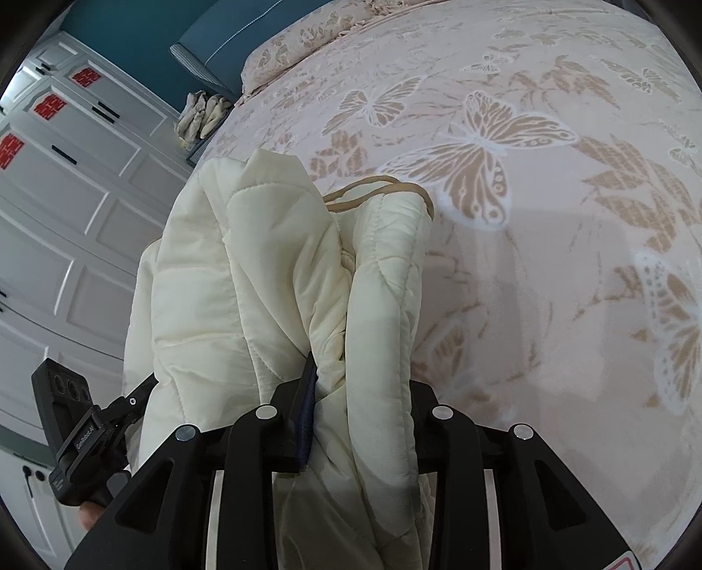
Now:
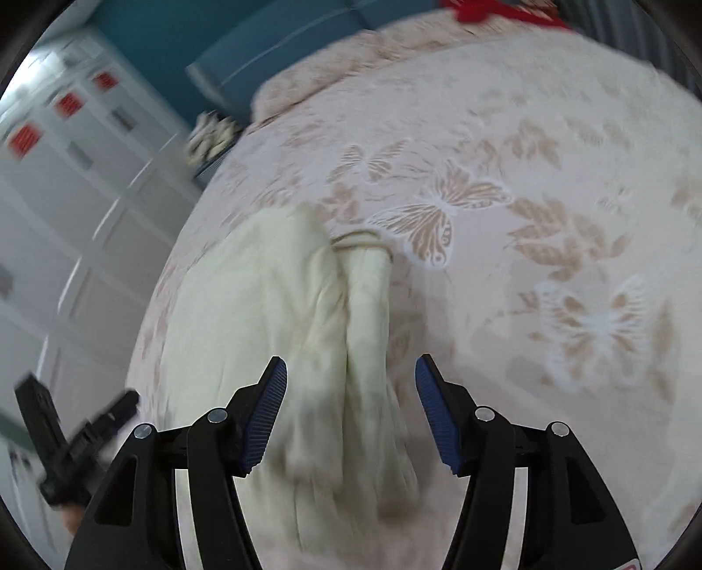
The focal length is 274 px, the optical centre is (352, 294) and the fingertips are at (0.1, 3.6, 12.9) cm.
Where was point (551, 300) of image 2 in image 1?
[654, 279]
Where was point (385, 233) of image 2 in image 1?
[409, 181]
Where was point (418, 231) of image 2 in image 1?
[456, 177]
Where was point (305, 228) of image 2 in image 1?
[277, 177]
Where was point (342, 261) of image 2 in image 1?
[345, 222]
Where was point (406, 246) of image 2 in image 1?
[441, 198]
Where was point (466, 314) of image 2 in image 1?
[547, 300]
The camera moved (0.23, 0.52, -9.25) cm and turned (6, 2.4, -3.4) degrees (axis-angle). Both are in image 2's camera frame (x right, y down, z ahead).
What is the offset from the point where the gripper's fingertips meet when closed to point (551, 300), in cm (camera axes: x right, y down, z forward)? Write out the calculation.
In image 1: (654, 279)
Lens distortion: too large to triangulate
Depth: about 17.6 cm
Right of the camera: about 15.9 cm
Down from the camera: about 0.5 cm
From the fingertips = (right, down, depth) - fingertips = (15.9, 0.5, 17.6) - (0.1, 3.6, 12.9) = (15.8, -3.1, 4.7) cm
Between the fingers? no
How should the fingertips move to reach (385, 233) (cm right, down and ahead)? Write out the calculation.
In image 1: (409, 181)
Lens distortion: too large to triangulate
Depth: about 30.2 cm
Right of the camera: about 3.8 cm
Down from the camera: about -7.0 cm
From the fingertips = (right, down, depth) - fingertips = (3.8, -7.0, 30.2) - (0.1, 3.6, 12.9) = (3.7, -10.6, 17.3) cm
Between the fingers? no
